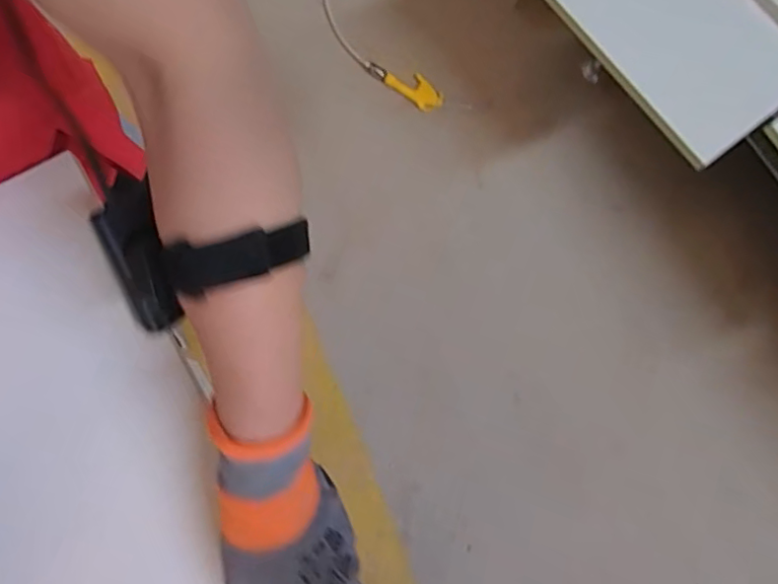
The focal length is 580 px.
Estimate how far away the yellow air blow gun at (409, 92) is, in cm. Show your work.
Endpoints: (370, 62), (436, 109)
True span ≈ 16.9 cm
Span in pixels = √((436 - 370)² + (109 - 62)²) = 81 px
Distance from the camera = focal length × true span / span in pixels = 580 × 16.9 / 81 = 121.0 cm
